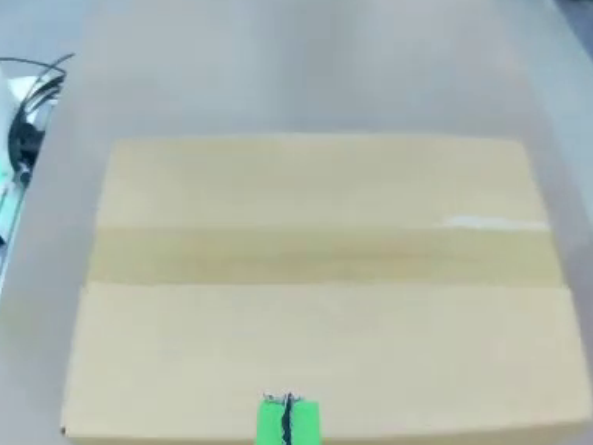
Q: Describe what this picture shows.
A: A tan cardboard box with a strip of tape across it sits on a grey surface, with a green gripper tip at the bottom edge and some dark cables at the left.
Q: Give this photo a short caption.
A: Taped cardboard box on a grey surface
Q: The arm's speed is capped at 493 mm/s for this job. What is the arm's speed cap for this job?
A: 493 mm/s
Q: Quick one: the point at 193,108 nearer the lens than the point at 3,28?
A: yes
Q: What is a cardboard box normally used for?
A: It is used for packing, storing or shipping things.
